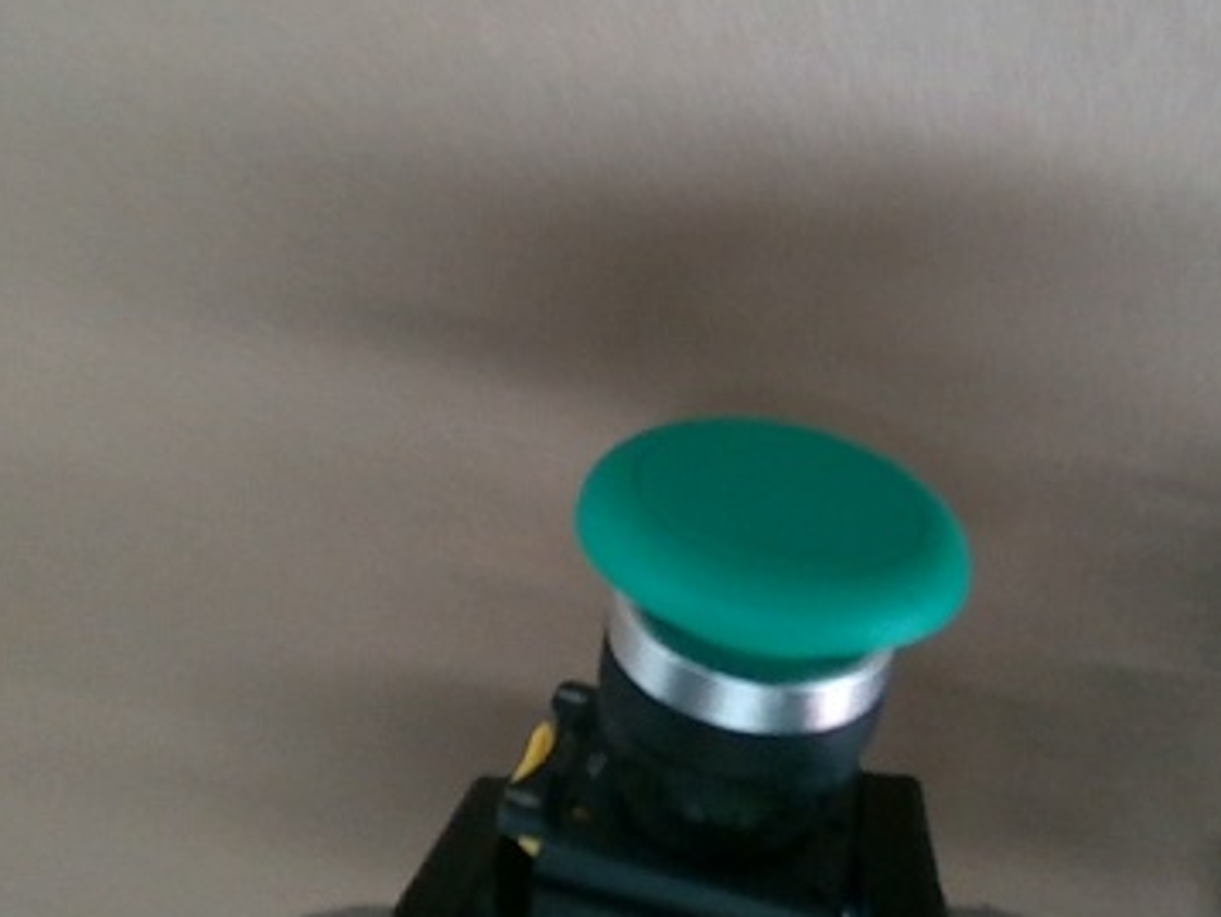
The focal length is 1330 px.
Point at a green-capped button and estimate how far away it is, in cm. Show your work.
Position in the image: (782, 543)
Edges: (594, 469), (952, 613)
Apparent size = √((952 - 594)² + (613 - 469)²) = 386 px
True size ≈ 4.0 cm
Depth = focal length · true size / apparent size = 1330 · 4.0 / 386 = 13.8 cm
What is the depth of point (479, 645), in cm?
20.0
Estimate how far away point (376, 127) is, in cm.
18.5
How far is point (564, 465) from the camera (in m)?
0.19
